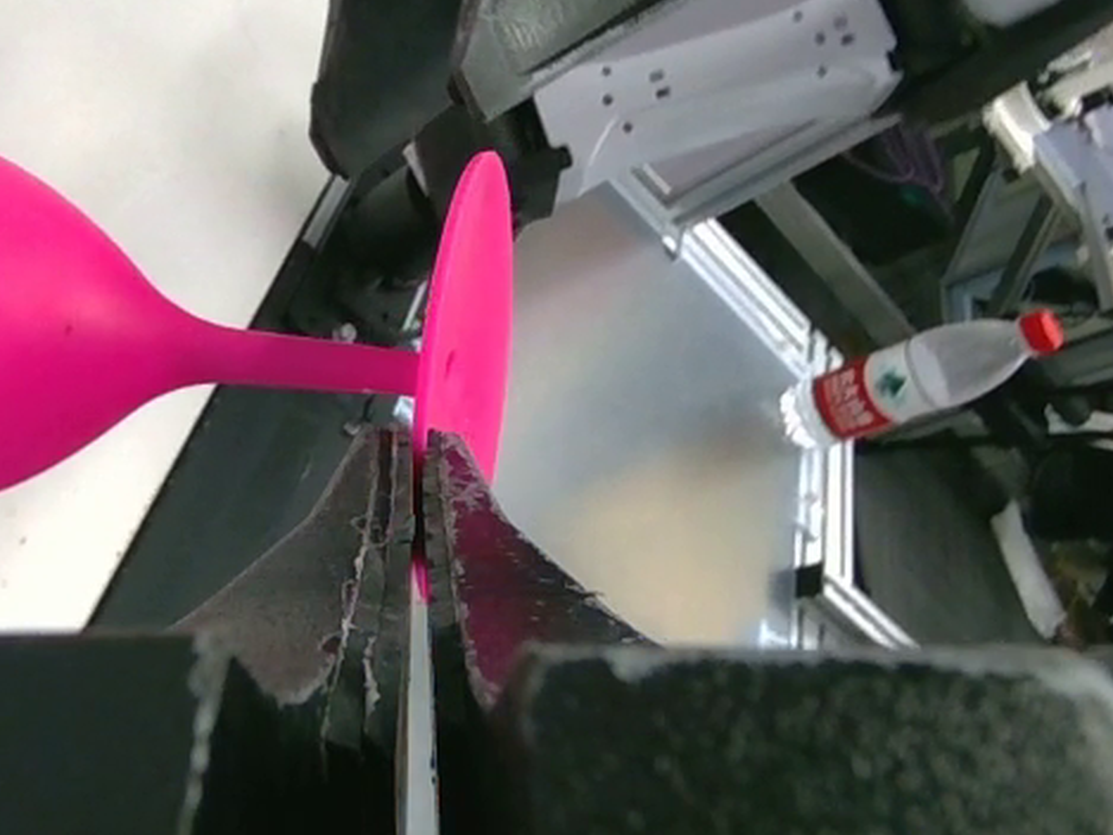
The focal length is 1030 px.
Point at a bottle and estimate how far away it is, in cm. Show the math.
Position in the image: (952, 364)
Edges: (780, 422), (1060, 329)
Apparent size = √((1060 − 780)² + (422 − 329)²) = 295 px
Physical size ≈ 24.0 cm
Distance from the camera = focal length × physical size / apparent size = 1030 × 24.0 / 295 = 83.8 cm
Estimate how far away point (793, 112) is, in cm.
53.4
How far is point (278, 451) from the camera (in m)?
0.543
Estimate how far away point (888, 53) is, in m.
0.516
